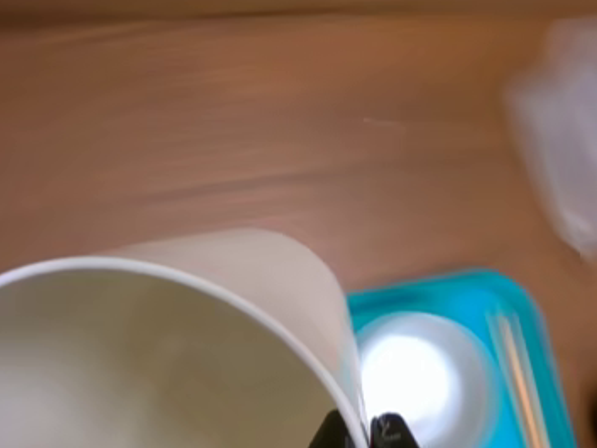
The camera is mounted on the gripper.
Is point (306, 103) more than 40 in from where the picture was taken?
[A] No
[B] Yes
A
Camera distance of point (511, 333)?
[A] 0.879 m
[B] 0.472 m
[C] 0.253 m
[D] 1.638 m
B
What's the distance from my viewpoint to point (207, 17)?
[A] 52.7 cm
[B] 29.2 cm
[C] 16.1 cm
A
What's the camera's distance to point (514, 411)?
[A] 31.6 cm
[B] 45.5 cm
B
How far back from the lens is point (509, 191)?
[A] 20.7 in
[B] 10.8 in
A
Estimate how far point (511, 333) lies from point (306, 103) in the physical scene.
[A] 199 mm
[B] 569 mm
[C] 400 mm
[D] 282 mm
D
